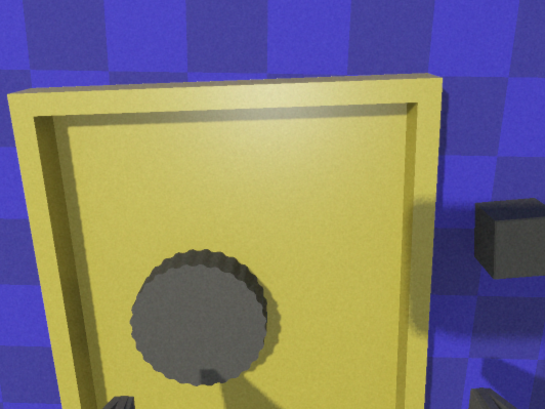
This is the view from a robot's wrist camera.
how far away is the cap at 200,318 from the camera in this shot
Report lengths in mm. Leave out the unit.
198
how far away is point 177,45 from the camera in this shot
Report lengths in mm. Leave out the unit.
188
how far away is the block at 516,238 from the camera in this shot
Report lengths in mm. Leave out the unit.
184
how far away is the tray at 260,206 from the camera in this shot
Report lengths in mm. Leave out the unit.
201
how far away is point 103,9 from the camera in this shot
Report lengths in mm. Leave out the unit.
185
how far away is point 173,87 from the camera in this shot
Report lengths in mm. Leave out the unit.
174
